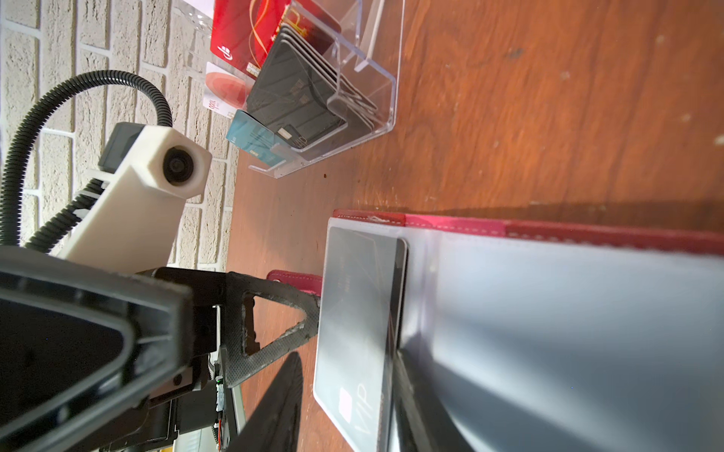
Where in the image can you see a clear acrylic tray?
[387, 86]

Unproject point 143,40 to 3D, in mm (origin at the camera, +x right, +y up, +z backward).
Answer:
(-418, 348, -524)

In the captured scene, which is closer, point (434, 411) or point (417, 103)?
point (434, 411)

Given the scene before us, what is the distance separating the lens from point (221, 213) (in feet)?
2.164

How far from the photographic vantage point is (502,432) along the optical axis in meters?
0.063

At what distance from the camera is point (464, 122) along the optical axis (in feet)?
0.289

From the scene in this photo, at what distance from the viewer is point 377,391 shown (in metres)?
0.102

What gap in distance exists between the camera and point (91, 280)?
0.218ft

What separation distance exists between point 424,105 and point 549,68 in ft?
0.144

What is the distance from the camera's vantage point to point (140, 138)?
130mm

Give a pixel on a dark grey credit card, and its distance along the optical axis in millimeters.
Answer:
[359,304], 113 millimeters

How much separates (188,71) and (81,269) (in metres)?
0.663

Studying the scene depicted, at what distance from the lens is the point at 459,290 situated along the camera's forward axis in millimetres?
77

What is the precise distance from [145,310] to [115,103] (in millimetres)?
672

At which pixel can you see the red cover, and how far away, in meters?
(548, 230), 0.062 meters

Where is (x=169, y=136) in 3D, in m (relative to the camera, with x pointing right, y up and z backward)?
(-0.092, 0.041, -0.133)

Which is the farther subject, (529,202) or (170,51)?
(170,51)

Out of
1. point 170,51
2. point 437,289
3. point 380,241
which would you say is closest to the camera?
point 437,289

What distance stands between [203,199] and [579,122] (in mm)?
706

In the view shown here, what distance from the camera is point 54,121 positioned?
1.582ft
